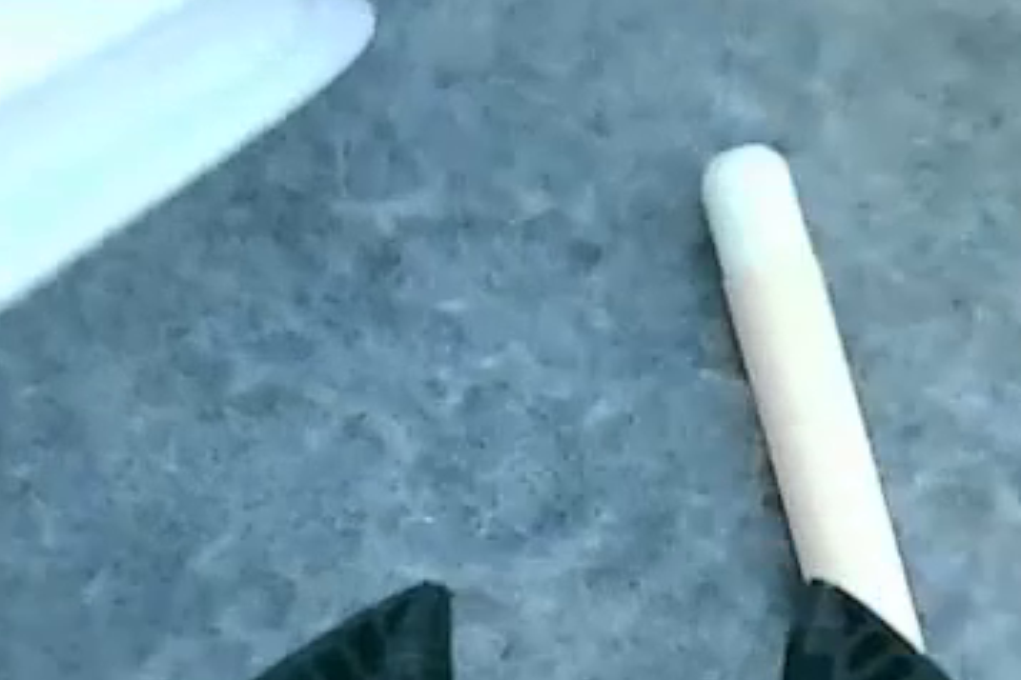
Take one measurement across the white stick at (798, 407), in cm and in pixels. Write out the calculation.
Real size ≈ 1.2 cm
Edges: (760, 418), (856, 391)
Size in pixels = √((856 − 760)² + (418 − 391)²) = 100 px
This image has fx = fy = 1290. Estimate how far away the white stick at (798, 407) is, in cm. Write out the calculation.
Depth = focal length × real size / size in pixels = 1290 × 1.2 / 100 = 15.5 cm
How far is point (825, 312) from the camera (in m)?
0.161
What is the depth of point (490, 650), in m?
0.167
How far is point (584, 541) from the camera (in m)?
0.167
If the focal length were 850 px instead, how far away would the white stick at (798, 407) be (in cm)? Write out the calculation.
Depth = focal length × real size / size in pixels = 850 × 1.2 / 100 = 10.2 cm
